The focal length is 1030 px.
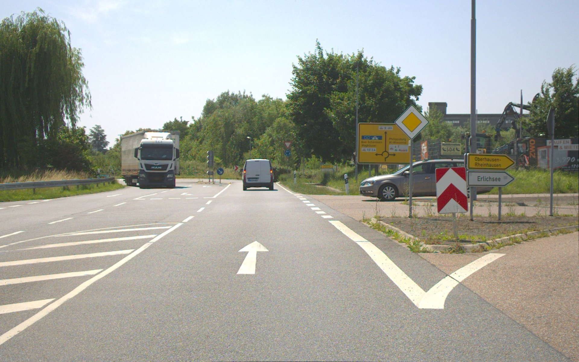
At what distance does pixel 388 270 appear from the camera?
14.2 metres

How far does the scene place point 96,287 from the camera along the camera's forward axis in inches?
499

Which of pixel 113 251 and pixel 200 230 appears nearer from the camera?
pixel 113 251

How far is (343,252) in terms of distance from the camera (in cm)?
1668

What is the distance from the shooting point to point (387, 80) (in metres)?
71.1

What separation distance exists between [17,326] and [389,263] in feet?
21.9

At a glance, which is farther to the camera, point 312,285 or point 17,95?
point 17,95

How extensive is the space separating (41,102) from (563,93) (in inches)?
1597

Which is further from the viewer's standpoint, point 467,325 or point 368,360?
point 467,325

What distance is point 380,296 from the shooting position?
11.7 meters

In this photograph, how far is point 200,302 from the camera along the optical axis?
37.3ft

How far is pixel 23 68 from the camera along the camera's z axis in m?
76.0

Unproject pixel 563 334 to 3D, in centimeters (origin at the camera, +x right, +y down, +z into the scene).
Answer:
(246, 140, 924)

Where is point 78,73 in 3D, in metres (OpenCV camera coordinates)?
(-15.95, -7.89, 78.69)

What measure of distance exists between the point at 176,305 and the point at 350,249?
21.2 feet

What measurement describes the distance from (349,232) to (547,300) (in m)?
10.4

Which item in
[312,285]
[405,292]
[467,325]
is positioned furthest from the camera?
[312,285]

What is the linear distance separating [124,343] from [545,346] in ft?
11.7

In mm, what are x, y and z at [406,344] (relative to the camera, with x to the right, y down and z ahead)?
(1005, 1401, 8744)

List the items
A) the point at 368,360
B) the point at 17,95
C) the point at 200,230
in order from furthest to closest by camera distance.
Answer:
the point at 17,95, the point at 200,230, the point at 368,360

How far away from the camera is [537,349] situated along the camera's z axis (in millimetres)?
8488

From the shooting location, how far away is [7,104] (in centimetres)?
7732

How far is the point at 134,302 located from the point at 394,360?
4.13 metres
